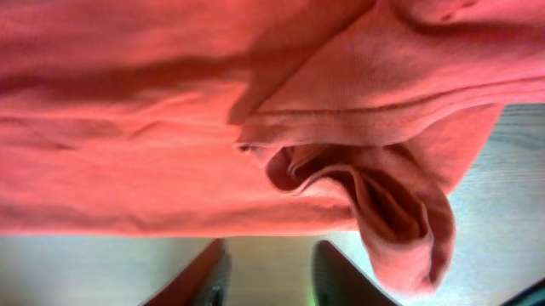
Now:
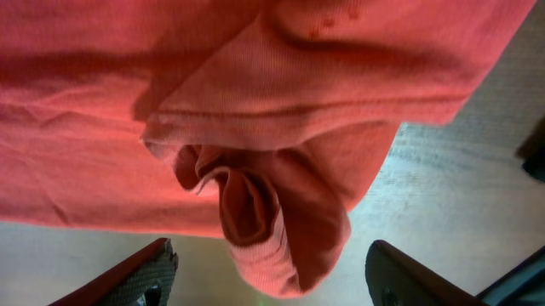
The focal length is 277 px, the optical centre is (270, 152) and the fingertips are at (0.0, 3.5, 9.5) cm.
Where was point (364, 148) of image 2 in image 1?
[465, 134]
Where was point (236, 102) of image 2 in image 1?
[356, 97]
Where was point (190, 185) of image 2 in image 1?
[286, 186]
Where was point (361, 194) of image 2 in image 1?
[458, 180]
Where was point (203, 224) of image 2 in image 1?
[282, 223]
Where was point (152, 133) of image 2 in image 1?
[254, 136]
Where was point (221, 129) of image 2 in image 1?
[336, 126]
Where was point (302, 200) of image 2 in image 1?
[412, 192]
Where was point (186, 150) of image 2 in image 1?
[280, 152]
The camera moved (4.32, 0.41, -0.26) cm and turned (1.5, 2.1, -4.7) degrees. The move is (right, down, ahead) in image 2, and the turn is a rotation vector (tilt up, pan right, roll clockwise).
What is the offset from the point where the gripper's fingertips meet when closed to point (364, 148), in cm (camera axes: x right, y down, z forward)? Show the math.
Same point in image 1: (465, 134)
Lens distortion: small
With the camera's turn undone = (465, 134) rotated by (-1.5, -2.1, 4.7) degrees = (451, 157)
Parallax in x = 451 − 364 = 87 px
Pixels from centre = 451 − 270 = 181 px
Depth = (focal length × move right − pixels from centre × move ahead) / parallax = (277 × 4.32 − 181 × (-0.26)) / 87 = (1196.64 − (-47.06)) / 87 = 1243.7 / 87 = 14.3 cm
Right of the camera = (x − centre x) × depth / focal length = (364 − 270) × 14.3 / 277 = 4.9 cm
Down from the camera = (y − centre y) × depth / focal length = (148 − 152) × 14.3 / 277 = -0.2 cm
Offset = (right, down, depth) − fingertips = (4.9, -0.2, 14.3) − (0.0, 3.5, 9.5) = (4.9, -3.7, 4.8) cm
Between the fingers? no
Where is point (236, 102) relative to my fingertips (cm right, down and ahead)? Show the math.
Same point in image 1: (356, 97)
Lens distortion: small
With the camera's turn undone = (356, 97) rotated by (-1.5, -2.1, 4.7) degrees = (348, 112)
Parallax in x = 348 − 236 = 112 px
Pixels from centre = 348 − 270 = 78 px
Depth = (focal length × move right − pixels from centre × move ahead) / parallax = (277 × 4.32 − 78 × (-0.26)) / 112 = (1196.64 − (-20.28)) / 112 = 1216.92 / 112 = 10.9 cm
Right of the camera = (x − centre x) × depth / focal length = (236 − 270) × 10.9 / 277 = -1.3 cm
Down from the camera = (y − centre y) × depth / focal length = (102 − 152) × 10.9 / 277 = -2.0 cm
Offset = (right, down, depth) − fingertips = (-1.3, -2.0, 10.9) − (0.0, 3.5, 9.5) = (-1.3, -5.5, 1.4) cm
Between the fingers? no
